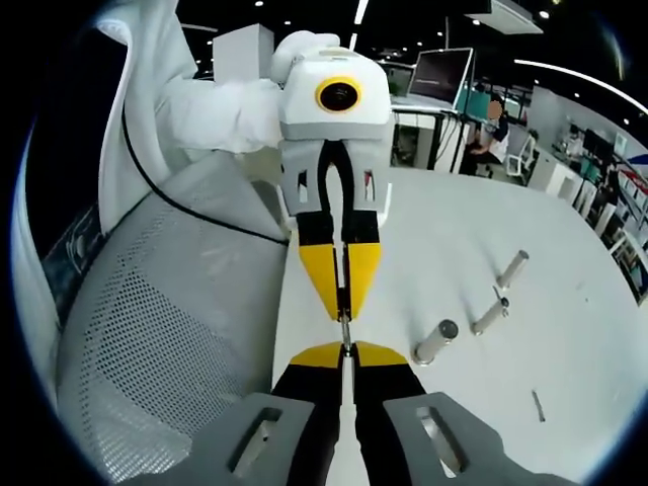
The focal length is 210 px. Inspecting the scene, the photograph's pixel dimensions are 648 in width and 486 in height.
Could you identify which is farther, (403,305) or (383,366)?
(403,305)

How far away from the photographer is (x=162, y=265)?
5.82 inches

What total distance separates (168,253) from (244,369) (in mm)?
151

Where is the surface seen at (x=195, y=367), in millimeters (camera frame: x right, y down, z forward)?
(-129, 109, 144)

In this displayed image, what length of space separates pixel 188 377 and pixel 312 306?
0.513 ft

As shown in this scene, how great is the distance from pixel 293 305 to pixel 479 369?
22.8 cm

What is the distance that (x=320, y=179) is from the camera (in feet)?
0.464

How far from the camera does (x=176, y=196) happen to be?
0.552 ft

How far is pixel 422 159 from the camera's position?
1.944 metres

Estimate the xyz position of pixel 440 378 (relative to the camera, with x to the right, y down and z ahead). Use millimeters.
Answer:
(105, 132, 170)

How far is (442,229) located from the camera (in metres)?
0.344

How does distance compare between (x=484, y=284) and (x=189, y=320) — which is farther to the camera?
(x=484, y=284)

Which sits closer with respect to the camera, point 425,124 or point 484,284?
point 484,284

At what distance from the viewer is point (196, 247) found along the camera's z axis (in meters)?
0.189

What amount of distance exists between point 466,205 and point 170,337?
0.539 meters

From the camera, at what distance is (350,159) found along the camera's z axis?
0.473 feet

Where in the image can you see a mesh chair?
(152,333)

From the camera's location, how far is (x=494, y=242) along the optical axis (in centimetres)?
32.1
